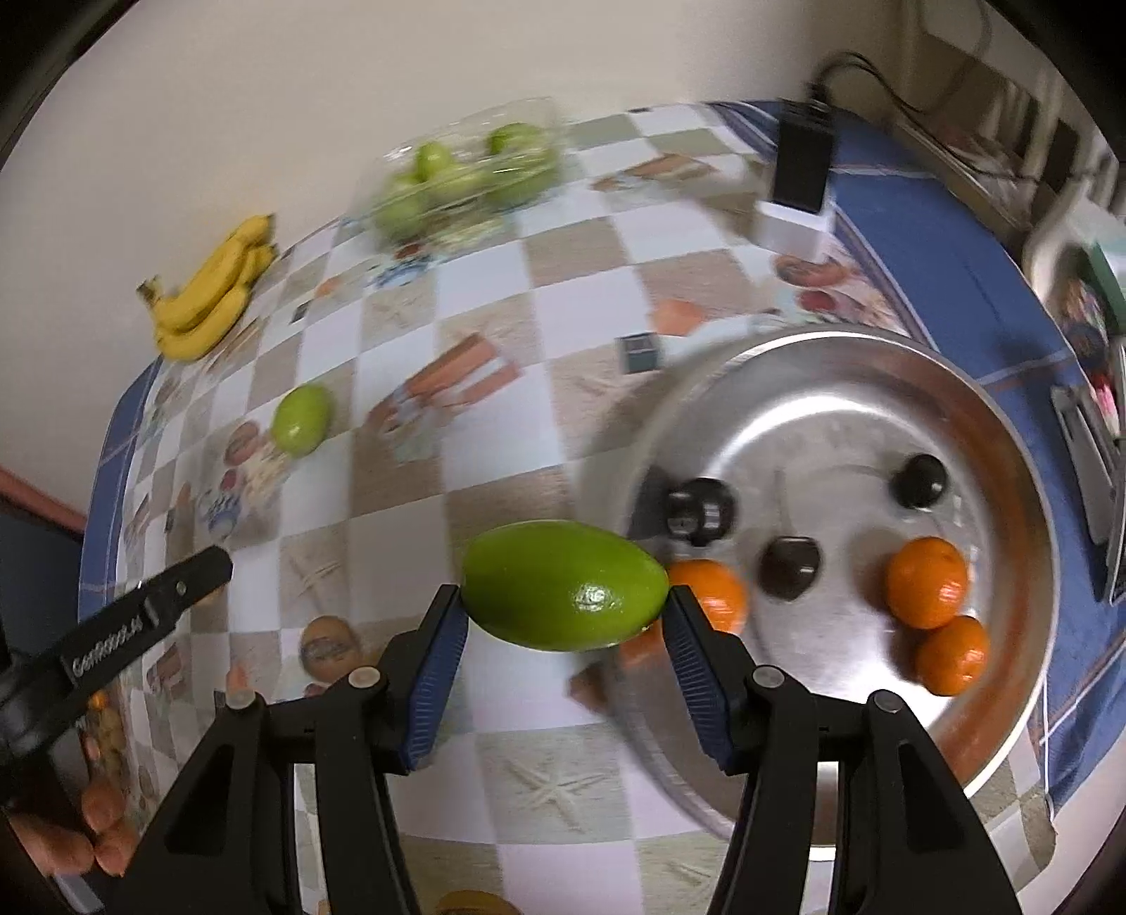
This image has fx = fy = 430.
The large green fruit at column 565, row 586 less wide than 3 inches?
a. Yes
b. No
a
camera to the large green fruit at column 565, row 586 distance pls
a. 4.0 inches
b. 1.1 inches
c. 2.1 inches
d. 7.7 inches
a
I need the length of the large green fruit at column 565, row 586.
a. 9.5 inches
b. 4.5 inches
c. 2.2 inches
c
